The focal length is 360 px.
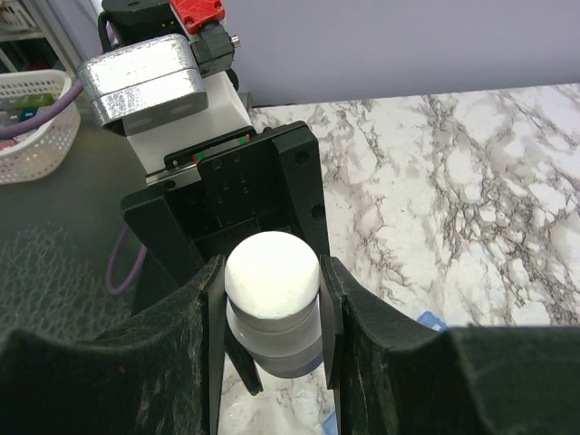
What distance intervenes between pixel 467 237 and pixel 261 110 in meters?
0.433

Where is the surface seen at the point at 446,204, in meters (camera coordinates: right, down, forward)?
(0.224, -0.022, 0.516)

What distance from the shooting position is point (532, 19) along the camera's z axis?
2.005ft

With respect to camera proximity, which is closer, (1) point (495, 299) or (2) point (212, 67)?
(2) point (212, 67)

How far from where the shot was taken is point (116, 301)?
46.6cm

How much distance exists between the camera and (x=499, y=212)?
1.636 feet

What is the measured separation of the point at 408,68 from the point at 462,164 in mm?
237

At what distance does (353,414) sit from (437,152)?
57.5 cm

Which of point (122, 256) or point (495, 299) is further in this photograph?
point (122, 256)

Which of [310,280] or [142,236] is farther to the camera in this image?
[142,236]

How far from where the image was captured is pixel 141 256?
0.407 metres

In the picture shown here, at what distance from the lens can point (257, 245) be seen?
0.483 ft

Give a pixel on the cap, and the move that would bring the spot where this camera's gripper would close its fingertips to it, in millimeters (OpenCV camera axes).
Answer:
(273, 270), offset (0, 2, -9)

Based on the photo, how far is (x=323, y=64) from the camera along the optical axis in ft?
2.193

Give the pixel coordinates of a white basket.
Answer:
[27, 118]

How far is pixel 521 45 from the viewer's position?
64.6 cm

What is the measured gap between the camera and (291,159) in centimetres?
17.7

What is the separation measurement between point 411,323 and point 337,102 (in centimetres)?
65.5

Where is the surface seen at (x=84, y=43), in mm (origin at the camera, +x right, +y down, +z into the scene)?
(-366, -312, 623)
